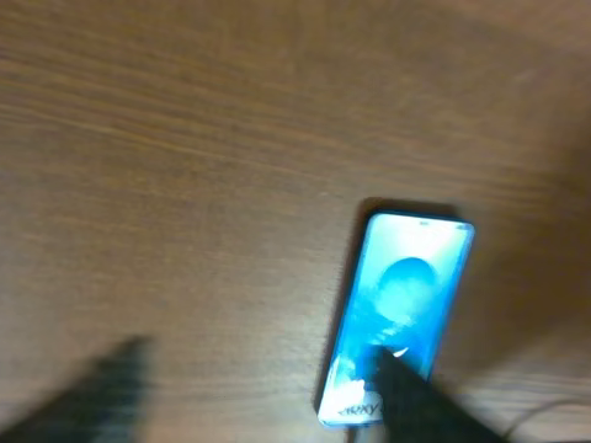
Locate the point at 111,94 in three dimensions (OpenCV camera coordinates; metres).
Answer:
(-0.090, -0.062, 0.189)

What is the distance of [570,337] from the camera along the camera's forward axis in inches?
13.50

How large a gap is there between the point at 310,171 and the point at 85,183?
121 millimetres

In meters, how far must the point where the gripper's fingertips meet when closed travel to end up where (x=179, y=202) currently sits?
0.138

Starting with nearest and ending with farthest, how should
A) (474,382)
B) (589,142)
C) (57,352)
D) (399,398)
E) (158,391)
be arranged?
1. (399,398)
2. (57,352)
3. (158,391)
4. (589,142)
5. (474,382)

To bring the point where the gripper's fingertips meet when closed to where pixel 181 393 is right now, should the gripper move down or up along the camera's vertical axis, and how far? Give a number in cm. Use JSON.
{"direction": "down", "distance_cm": 7.5}

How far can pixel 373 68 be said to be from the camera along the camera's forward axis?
0.739 feet

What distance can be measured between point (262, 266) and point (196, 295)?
4.3cm

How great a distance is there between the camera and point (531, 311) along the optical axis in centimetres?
32.0

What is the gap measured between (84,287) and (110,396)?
6.62 inches

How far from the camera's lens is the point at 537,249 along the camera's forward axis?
302mm

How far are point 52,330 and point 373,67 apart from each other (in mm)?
232

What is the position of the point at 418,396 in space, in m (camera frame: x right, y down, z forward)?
(0.024, 0.035, 0.080)

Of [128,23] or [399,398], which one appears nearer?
[399,398]

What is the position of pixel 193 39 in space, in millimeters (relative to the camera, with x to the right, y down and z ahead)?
(-50, -90, 193)

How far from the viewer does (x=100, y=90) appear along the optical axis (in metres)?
0.187

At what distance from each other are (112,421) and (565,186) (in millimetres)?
321

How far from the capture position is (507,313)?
313 millimetres

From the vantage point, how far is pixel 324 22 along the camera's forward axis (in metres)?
0.210

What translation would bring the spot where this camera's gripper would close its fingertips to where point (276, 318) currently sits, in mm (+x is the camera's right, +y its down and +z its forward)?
(-4, 27, 158)

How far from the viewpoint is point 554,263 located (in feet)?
1.024

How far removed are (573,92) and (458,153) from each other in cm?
8.9

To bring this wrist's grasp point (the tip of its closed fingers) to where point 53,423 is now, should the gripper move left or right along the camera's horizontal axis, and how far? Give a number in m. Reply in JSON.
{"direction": "left", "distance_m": 0.025}

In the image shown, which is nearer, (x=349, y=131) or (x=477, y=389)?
(x=349, y=131)

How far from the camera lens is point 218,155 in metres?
0.213

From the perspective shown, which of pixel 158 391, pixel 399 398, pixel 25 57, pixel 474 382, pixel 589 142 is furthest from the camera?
pixel 474 382

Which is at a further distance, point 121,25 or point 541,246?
point 541,246
